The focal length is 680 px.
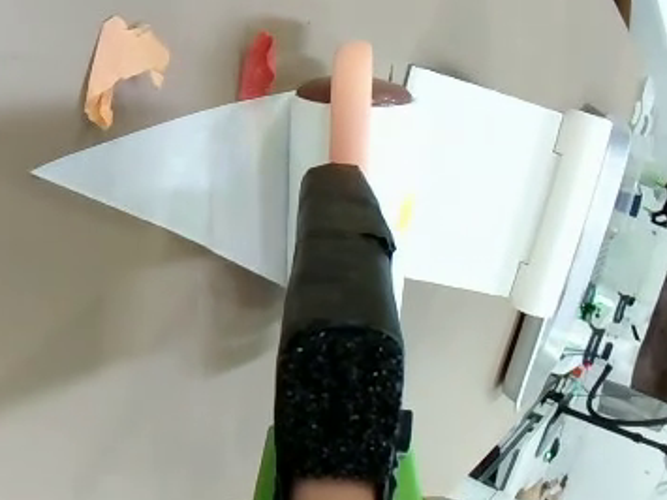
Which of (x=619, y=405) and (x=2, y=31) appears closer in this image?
(x=2, y=31)

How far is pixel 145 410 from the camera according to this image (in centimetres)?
23.3

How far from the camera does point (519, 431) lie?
225.4cm

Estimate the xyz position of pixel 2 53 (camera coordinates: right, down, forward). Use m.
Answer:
(-0.077, -0.046, 0.142)

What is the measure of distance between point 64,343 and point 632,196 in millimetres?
2291

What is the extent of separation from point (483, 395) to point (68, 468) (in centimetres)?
57.1

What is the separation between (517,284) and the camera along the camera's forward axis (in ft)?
1.153

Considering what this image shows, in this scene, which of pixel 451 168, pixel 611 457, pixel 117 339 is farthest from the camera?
pixel 611 457

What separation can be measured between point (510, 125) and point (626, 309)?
2.908 m

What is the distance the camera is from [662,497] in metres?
3.542

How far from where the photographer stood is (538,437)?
237.1 centimetres

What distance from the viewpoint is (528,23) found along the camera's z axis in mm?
455

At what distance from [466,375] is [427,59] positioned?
1.194ft

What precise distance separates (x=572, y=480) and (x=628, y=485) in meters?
0.355

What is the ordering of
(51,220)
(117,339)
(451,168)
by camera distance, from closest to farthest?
(51,220)
(117,339)
(451,168)

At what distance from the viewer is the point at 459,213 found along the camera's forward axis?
339 millimetres

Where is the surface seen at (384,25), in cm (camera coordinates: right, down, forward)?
(2.3, -9.7, 28.6)

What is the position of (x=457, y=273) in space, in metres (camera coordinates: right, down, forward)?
(0.064, 0.012, 0.348)

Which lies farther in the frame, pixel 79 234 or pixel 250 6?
pixel 250 6

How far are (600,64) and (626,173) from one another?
1628mm

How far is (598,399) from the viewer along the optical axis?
2566 mm

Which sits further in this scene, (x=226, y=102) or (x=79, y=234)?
(x=226, y=102)

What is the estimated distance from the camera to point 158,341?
228 mm
